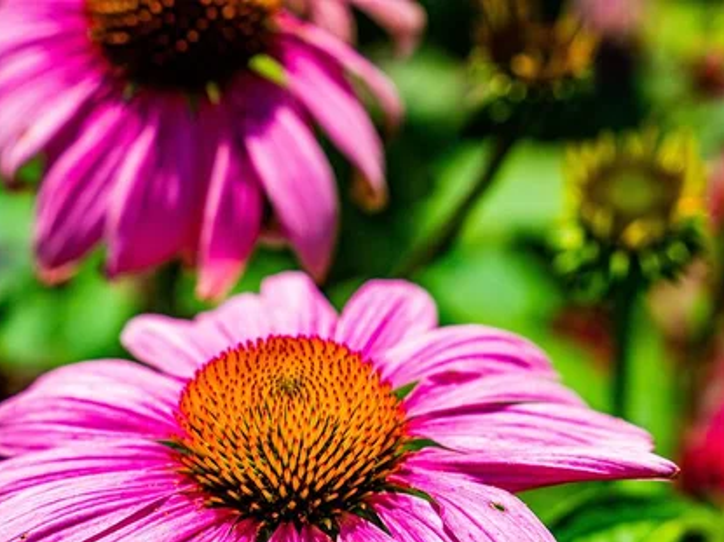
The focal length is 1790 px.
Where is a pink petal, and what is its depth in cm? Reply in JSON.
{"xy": [543, 464], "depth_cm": 23.3}
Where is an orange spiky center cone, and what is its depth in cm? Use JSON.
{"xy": [290, 431], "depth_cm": 24.6}
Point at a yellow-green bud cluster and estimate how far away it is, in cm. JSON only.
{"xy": [630, 211], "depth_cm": 30.9}
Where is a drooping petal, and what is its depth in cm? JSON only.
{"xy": [23, 476], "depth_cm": 24.1}
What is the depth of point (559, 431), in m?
0.245
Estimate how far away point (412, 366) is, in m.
0.263
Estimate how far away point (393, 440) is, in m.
0.252
